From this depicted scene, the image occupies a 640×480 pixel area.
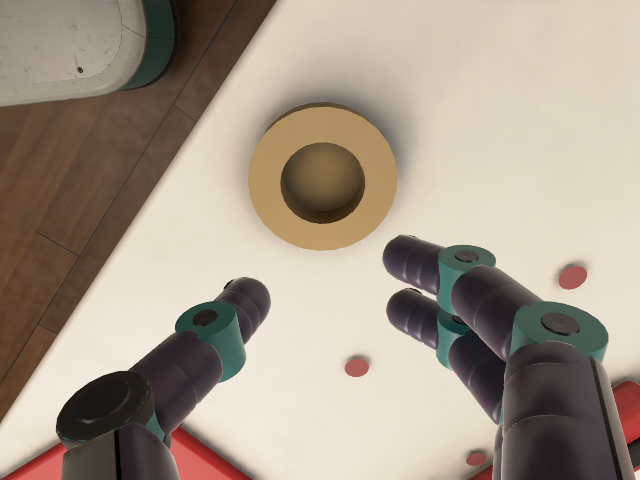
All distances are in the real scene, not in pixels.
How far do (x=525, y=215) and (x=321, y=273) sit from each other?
115 millimetres

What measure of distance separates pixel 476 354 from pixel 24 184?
114.7cm

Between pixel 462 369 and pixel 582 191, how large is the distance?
0.16 meters

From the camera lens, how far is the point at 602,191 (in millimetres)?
198

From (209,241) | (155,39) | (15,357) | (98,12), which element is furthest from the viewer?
(15,357)

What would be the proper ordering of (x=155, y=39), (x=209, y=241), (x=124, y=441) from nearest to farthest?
(x=124, y=441) → (x=209, y=241) → (x=155, y=39)

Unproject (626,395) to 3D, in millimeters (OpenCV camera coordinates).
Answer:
(203, 103, 250)

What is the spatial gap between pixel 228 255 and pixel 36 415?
19.6 cm

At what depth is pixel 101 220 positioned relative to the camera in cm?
97.8

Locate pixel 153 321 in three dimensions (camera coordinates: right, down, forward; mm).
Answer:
(-102, 50, 231)

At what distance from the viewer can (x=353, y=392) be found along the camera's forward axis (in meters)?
0.26

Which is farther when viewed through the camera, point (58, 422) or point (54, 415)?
point (54, 415)

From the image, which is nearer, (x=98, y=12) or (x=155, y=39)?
(x=98, y=12)

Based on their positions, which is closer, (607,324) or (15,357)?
(607,324)

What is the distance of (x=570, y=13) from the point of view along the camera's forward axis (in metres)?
0.16

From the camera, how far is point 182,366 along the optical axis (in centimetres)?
8.5

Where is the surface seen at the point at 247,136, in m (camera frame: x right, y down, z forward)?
(-0.035, -0.050, 0.182)

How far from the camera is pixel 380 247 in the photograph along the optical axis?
21.1 cm

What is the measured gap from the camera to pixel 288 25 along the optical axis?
16.1 centimetres

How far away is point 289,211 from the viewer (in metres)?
0.18

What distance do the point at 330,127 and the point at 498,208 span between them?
4.05 inches

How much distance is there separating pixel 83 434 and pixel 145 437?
0.037 feet

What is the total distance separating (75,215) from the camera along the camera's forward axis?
38.19 inches
